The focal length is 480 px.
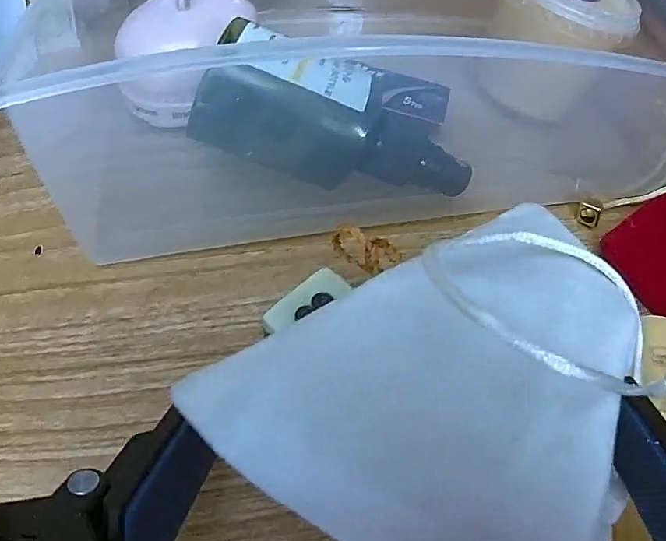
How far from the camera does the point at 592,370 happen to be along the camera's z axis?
0.087 m

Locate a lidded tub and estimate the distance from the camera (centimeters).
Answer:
[560, 12], 14.6 centimeters

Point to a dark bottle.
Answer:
[294, 121]

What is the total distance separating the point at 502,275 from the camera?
3.84 inches

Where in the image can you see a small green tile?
(306, 304)

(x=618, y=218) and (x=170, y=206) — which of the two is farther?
(x=618, y=218)

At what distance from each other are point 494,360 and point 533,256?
2.7cm

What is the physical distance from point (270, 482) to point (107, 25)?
0.188 m

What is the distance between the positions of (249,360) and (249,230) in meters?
0.065

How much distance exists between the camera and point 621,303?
0.310 ft

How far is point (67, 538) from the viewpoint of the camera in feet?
0.192

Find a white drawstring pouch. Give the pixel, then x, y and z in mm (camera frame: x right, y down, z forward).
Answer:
(412, 417), at (14, 28, 86)

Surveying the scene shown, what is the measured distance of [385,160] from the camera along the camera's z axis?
5.26 inches

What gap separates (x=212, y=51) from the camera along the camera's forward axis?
0.090 m

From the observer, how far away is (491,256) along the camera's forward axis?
0.100 m

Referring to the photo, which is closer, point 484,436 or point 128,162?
point 484,436

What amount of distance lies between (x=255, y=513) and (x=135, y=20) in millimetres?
169

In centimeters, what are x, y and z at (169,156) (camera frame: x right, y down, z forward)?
(-4.2, -2.8, 11.3)

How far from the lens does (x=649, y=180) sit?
0.569 ft

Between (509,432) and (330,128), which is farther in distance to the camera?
(330,128)

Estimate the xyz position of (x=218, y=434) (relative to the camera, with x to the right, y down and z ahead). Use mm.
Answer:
(-22, 31, 85)
